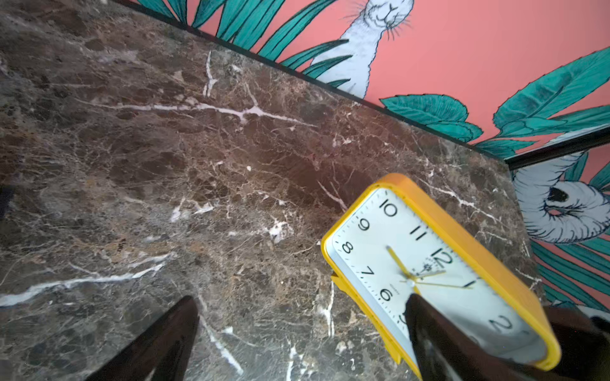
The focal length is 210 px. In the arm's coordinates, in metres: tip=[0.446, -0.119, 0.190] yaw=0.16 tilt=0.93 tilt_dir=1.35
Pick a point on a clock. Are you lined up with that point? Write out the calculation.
Clock: at (397, 249)
Where the gripper would land if lowered straight down: (231, 286)
Offset right in the picture: about 0.103 m
Offset up in the picture: about 0.030 m
Picture right, in the arm's axes = (cos(yaw), sin(yaw)) = (cos(0.16), sin(0.16)) = (0.987, 0.159)
Picture up, in the arm's axes = (-sin(yaw), cos(yaw)) = (-0.159, 0.987)
Move = offset right * picture right + offset up * picture up = 0.103 * (0.987, 0.159) + 0.030 * (-0.159, 0.987) = (0.097, 0.046) m
Target = tip + move = (0.446, -0.119) + (0.097, 0.046) = (0.543, -0.073) m
Length of the move = sqrt(0.097^2 + 0.046^2) = 0.107 m
Lined up (within 0.02 m)? 0.107 >= 0.02, so no
